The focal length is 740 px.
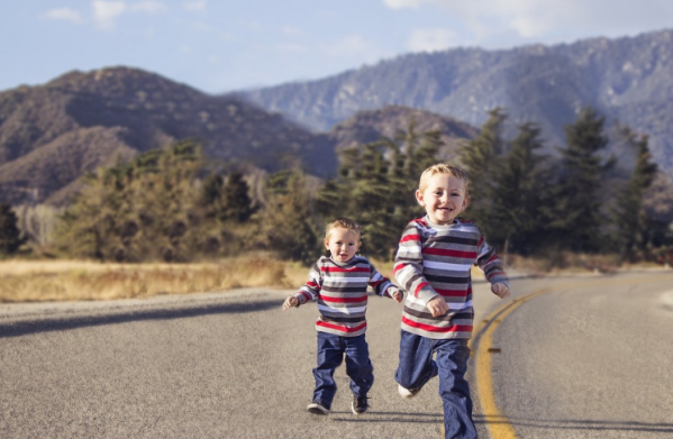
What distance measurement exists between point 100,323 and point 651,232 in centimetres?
7180

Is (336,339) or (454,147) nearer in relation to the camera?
(336,339)

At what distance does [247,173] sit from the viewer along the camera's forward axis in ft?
191

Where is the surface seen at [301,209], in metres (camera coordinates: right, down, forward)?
(-1.46, -0.42, 31.21)

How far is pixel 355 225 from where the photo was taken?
515cm

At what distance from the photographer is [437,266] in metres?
4.21

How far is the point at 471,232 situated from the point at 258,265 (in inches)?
673

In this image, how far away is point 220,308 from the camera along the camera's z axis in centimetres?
1201

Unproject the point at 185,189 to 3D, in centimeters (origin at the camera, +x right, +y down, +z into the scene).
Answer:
(-849, -171, 4209)

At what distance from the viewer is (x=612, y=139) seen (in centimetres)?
7679

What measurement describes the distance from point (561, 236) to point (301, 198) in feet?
101

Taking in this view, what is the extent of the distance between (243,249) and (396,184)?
845 centimetres

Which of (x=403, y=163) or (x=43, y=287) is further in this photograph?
(x=403, y=163)

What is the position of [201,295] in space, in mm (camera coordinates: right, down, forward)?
(-2785, 1585, 15344)

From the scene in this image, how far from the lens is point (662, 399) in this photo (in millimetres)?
5683

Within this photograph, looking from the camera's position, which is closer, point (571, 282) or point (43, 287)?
point (43, 287)

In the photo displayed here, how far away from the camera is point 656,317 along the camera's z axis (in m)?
14.5

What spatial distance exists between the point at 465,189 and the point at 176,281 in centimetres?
1470

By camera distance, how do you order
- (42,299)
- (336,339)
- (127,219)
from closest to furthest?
(336,339) < (42,299) < (127,219)

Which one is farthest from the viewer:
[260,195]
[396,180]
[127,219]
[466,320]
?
[260,195]

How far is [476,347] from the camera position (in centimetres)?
826

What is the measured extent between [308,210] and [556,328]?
21.7 metres

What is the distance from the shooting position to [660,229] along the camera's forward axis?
74911 mm
